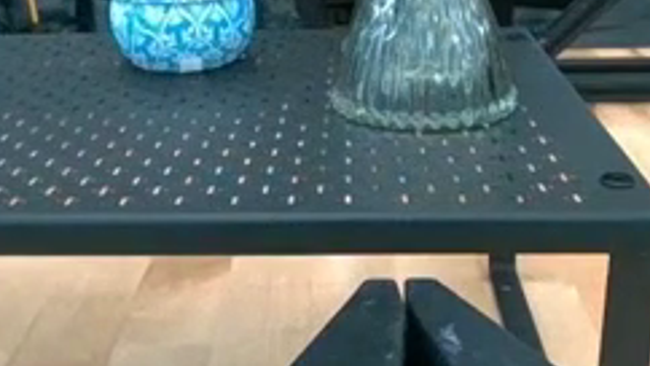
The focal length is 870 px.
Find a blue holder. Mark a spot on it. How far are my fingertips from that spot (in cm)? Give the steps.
Where the fingertips would meet: at (394, 318), depth ≈ 11.0 cm
Blue holder: at (181, 14), depth ≈ 37.1 cm
Ahead = object depth - fingertip depth = 37.1 - 11.0 = 26.1 cm
Right of the fingertips ≈ -6.6 cm
Down from the fingertips ≈ -8.3 cm
Distance = sqrt(ahead^2 + right^2 + down^2) = sqrt(26.1^2 + (-6.6)^2 + (-8.3)^2) = 28.2 cm
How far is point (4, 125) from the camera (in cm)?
32.2
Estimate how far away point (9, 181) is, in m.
0.273
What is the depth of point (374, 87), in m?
0.311
